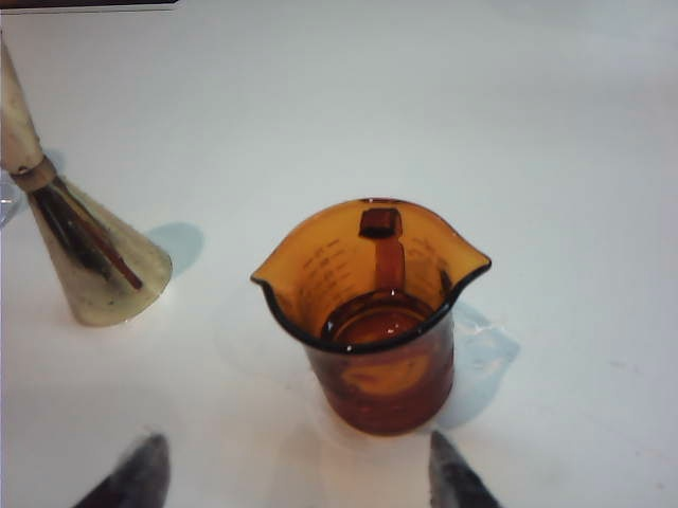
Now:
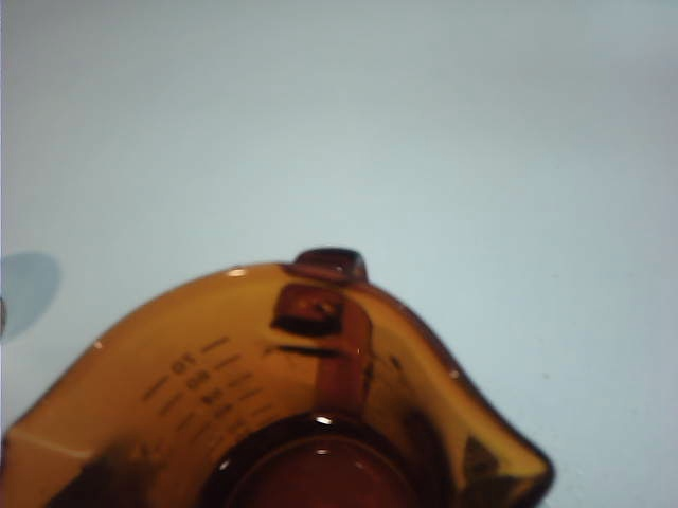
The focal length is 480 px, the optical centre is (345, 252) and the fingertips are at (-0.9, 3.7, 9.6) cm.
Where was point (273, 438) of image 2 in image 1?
[353, 309]
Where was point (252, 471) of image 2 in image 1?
[343, 328]
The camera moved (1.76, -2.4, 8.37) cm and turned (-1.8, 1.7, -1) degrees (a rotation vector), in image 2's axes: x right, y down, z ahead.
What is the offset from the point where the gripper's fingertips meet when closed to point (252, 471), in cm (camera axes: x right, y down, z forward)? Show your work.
In image 1: (343, 328)
Lens distortion: small
Corrected for the turn = (343, 328) rotated by (1.8, -1.7, 1) degrees = (328, 312)
Parallax in y = 312 − 471 = -159 px
Pixels from centre = 312 − 252 = 60 px
Depth = (focal length × move down − pixels from centre × move ahead) / parallax = (480 × (-2.4) − 60 × 8.37) / (-159) = (-1152 − 502.2) / (-159) = -1654.2 / (-159) = 10.4 cm
Right of the camera = (x − centre x) × depth / focal length = (252 − 345) × 10.4 / 480 = -2.0 cm
Down from the camera = (y − centre y) × depth / focal length = (471 − 252) × 10.4 / 480 = 4.7 cm
Offset = (right, down, depth) − fingertips = (-2.0, 4.7, 10.4) − (-0.9, 3.7, 9.6) = (-1.1, 1.0, 0.8) cm
Between the fingers? maybe
